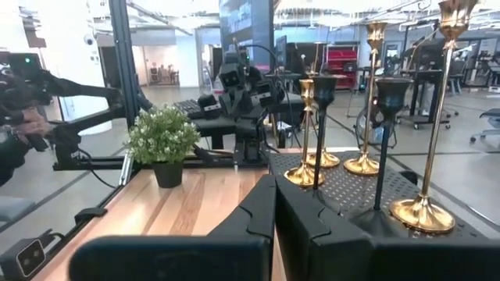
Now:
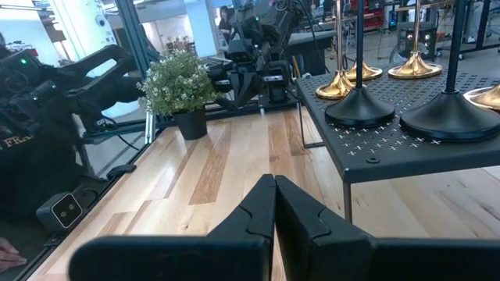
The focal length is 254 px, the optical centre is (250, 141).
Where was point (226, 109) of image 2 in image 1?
[202, 160]
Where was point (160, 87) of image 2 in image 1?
[146, 138]
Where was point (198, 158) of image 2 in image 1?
[171, 209]
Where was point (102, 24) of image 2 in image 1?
[90, 43]
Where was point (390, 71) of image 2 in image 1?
[345, 163]
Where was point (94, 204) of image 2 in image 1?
[58, 250]
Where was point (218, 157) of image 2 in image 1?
[190, 210]
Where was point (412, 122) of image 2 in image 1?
hidden
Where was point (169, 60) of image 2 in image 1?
[159, 115]
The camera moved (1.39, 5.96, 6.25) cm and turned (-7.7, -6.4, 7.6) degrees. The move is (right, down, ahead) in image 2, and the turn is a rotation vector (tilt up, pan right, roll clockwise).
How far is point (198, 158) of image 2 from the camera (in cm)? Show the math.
Match in image 1: (171, 209)
Lens distortion: small
With the camera's turn undone = (171, 209) rotated by (7.7, 6.4, -7.6) degrees = (210, 180)
Parallax in y = 180 - 158 = 22 px
Pixels from centre = 180 - 141 = 39 px
Depth = (focal length × move down - pixels from centre × move ahead) / parallax = (254 × 5.96 - 39 × 6.25) / 22 = (1513.84 - 243.75) / 22 = 1270.09 / 22 = 57.7 cm
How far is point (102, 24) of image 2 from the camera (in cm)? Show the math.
Match in image 1: (90, 43)
Lens distortion: small
With the camera's turn undone = (90, 43) rotated by (7.7, 6.4, -7.6) degrees = (106, 30)
Parallax in y = 30 - 24 = 6 px, too small to triangulate
Depth ≈ 340.9 cm
